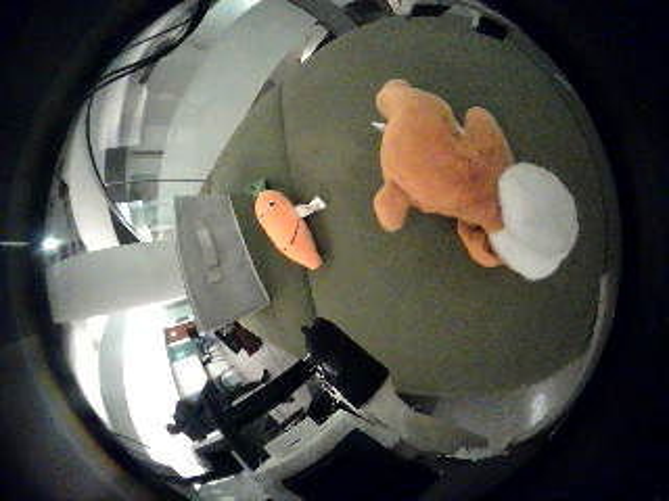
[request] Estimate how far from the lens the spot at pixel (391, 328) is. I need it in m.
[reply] 0.199 meters.
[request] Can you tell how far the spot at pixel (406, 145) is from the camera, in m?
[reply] 0.077 meters.
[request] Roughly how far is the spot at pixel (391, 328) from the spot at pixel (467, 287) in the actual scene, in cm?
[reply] 11.5 centimeters.
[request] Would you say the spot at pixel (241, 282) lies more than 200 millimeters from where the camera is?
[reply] Yes.
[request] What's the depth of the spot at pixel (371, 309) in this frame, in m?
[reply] 0.215 meters.
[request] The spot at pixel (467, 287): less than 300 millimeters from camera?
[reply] Yes.
